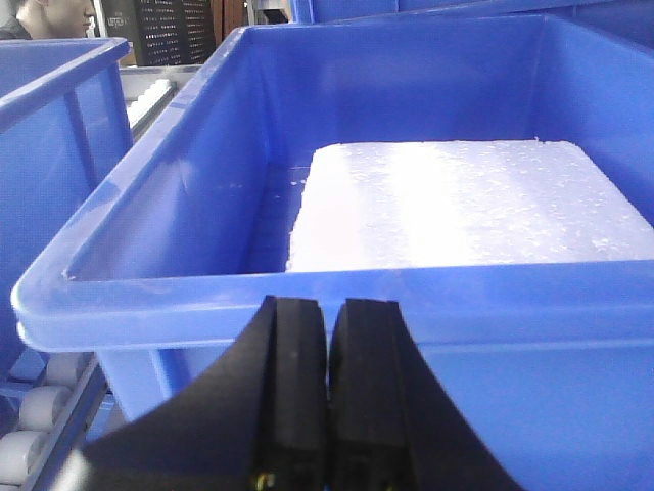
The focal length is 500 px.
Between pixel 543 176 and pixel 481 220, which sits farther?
pixel 543 176

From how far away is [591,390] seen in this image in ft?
0.598

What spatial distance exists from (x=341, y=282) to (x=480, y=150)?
0.351 m

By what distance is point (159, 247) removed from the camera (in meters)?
0.250

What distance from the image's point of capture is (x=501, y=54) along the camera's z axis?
0.562 m

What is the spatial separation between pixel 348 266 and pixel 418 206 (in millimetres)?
98

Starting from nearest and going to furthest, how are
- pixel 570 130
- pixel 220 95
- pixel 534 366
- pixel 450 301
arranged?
pixel 450 301 < pixel 534 366 < pixel 220 95 < pixel 570 130

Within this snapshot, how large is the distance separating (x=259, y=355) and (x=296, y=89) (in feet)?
1.716

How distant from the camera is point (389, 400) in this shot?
8.6 centimetres

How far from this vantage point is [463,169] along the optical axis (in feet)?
1.430

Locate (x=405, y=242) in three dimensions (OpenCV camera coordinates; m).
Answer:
(0.060, 0.013, 0.338)

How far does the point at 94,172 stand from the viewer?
0.503m

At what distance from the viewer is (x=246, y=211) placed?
0.470 m

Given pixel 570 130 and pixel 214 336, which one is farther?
pixel 570 130

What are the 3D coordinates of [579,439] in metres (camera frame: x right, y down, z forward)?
(0.104, 0.085, 0.200)

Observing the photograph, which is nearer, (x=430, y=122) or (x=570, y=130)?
(x=570, y=130)

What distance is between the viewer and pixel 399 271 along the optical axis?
162 millimetres

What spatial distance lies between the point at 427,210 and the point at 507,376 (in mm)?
210

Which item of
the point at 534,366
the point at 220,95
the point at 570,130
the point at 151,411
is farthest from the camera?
the point at 570,130

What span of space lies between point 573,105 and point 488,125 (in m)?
0.118

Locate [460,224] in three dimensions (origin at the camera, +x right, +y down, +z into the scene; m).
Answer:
(0.102, 0.001, 0.354)

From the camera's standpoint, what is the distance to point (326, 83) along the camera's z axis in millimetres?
581

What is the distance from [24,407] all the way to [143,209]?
198 mm
